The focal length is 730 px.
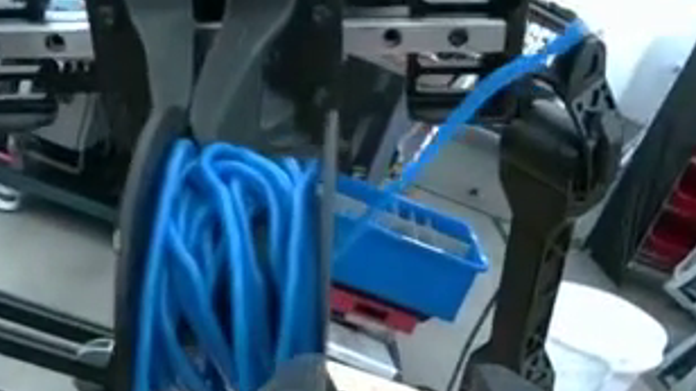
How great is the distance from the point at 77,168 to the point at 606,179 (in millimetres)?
2437

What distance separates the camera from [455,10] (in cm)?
23.9

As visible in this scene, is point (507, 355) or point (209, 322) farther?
point (507, 355)

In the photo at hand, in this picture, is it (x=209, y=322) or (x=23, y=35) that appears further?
(x=23, y=35)

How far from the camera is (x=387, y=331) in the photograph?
91.23 inches

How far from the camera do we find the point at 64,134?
260.9cm

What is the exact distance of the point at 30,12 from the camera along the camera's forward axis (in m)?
0.23

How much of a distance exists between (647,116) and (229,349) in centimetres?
539.3

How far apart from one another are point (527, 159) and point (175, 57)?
400mm

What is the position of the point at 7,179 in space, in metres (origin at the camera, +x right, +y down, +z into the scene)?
(-1.177, -0.052, 2.513)

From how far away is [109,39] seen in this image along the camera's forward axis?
0.21 metres

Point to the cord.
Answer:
(213, 263)

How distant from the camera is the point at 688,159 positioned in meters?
4.50

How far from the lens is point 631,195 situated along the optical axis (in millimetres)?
4728

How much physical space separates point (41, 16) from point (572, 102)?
1.231ft

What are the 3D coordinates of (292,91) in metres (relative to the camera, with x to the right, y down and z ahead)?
(-0.015, -0.027, 0.198)

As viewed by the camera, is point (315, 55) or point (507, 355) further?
point (507, 355)

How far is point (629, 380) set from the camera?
1906mm
